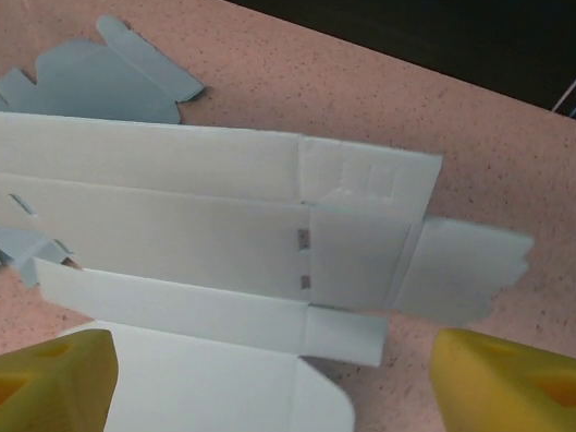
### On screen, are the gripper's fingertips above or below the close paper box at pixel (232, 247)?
below

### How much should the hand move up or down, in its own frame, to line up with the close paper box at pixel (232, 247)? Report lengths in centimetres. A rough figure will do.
down: 4 cm

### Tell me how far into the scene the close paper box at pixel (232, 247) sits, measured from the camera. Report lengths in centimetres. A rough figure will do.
21 cm

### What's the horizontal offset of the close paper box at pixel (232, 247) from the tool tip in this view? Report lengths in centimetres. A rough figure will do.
left: 2 cm

